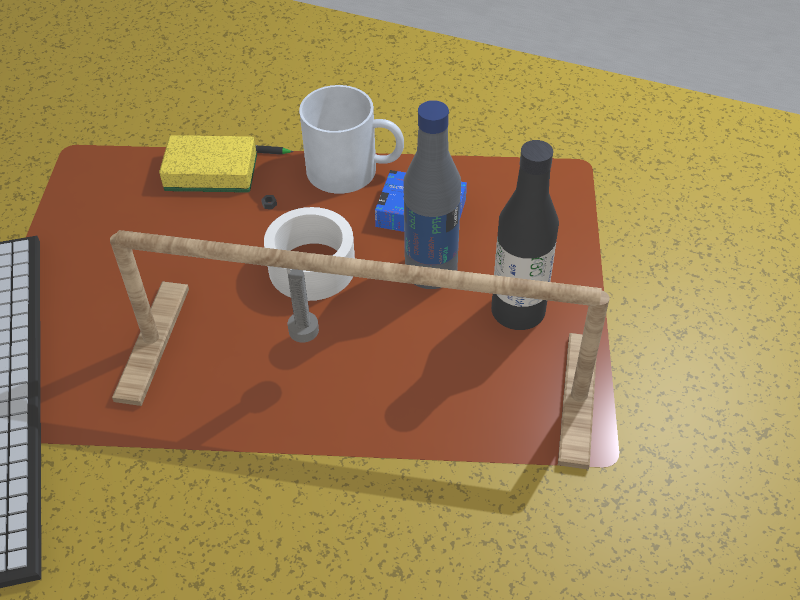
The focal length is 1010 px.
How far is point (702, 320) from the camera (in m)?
1.104
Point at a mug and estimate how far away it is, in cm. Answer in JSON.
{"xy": [344, 149], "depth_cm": 118.7}
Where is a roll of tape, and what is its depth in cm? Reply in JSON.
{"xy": [311, 232], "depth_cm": 117.2}
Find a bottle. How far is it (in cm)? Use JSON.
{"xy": [432, 195], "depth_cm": 103.0}
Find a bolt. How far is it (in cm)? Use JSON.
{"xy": [301, 316], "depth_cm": 99.6}
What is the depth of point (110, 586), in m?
0.916
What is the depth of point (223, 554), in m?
0.935
